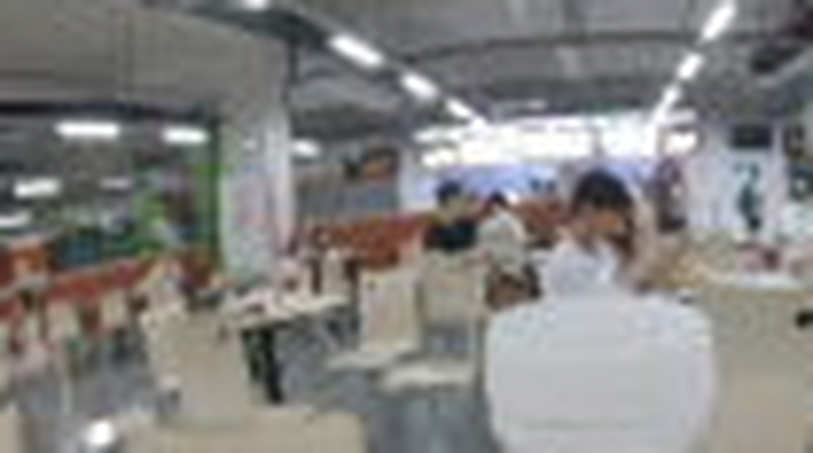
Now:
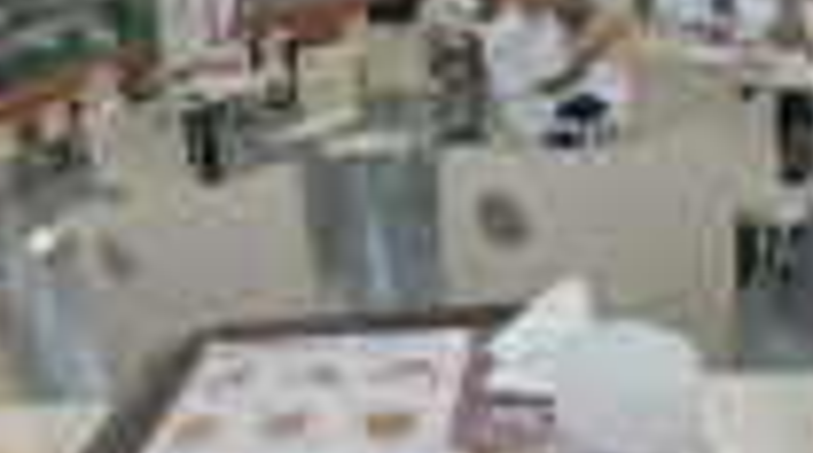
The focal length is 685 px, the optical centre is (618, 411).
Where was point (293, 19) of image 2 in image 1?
[352, 238]
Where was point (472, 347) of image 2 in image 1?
out of view
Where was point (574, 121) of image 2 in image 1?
hidden
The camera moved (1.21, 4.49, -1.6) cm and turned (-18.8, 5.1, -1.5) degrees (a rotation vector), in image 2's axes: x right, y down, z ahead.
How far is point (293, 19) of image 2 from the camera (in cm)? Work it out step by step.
Match in image 1: (352, 238)
Lens distortion: too large to triangulate
Depth by eye ≈ 539.8 cm
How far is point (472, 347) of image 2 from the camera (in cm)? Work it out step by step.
Match in image 1: out of view, so can't triangulate
Depth by eye ≈ 56.9 cm
